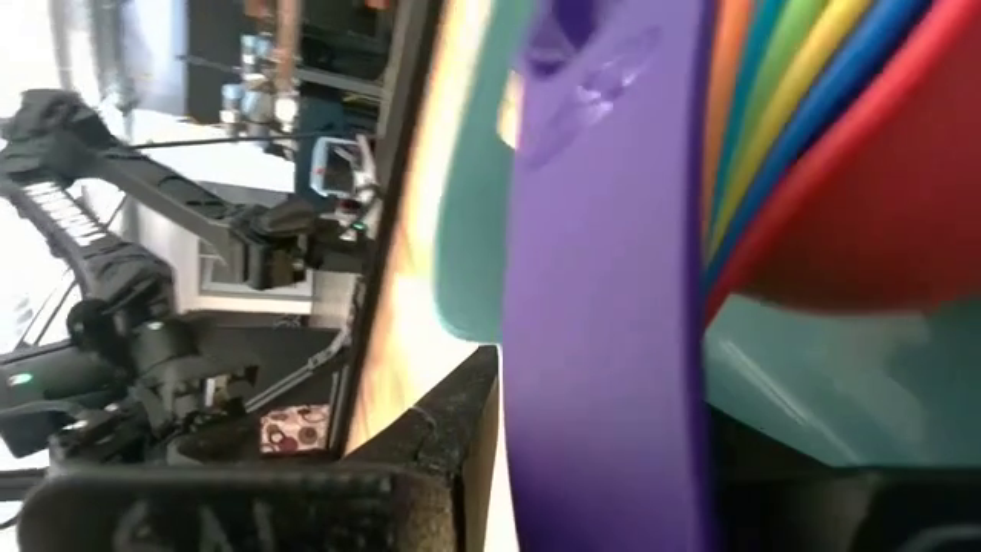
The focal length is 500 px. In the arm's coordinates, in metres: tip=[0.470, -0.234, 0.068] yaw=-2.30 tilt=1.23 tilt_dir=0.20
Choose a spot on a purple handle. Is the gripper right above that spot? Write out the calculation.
Purple handle: at (604, 407)
Spot straight below the gripper: (764, 368)
Gap right in the image: about 0.046 m, after correcting for the viewing angle (in raw pixels, the point is left of the landing spot)
Gap up in the image: about -0.008 m
Image right, in the arm's axes = (cos(yaw), sin(yaw)) = (cos(-2.30), sin(-2.30)) = (-0.666, -0.746)
Image up, in the arm's axes = (-sin(yaw), cos(yaw)) = (0.746, -0.666)
Move = gap right * image right + gap up * image up = 0.046 * (-0.666, -0.746) + (-0.008) * (0.746, -0.666) = (-0.037, -0.029) m
New position = tip + move = (0.470, -0.234) + (-0.037, -0.029) = (0.433, -0.263) m
Length of the move = sqrt((-0.037)^2 + (-0.029)^2) = 0.047 m
Lined up (within 0.02 m)? 0.047 >= 0.02, so no
